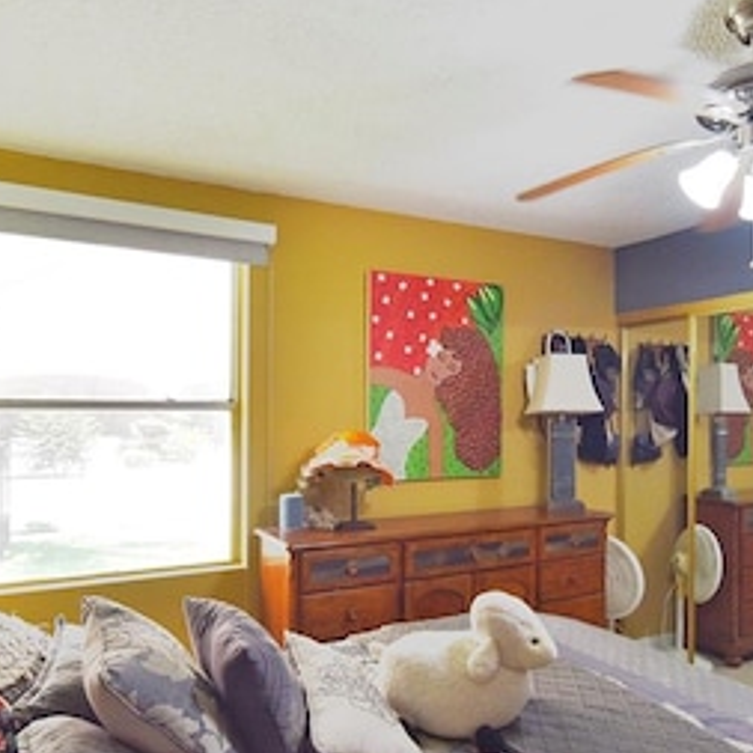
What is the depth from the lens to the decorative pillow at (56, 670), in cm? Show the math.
Opposite edges: (63, 620), (63, 715)
Real size across the view ≈ 16.2 cm
Size in the image = 715 − 620 = 95 px
Focal length ≈ 790 px
Distance from the camera = focal length × real size ÷ size in the image = 790 × 16.2 ÷ 95 = 134.7 cm
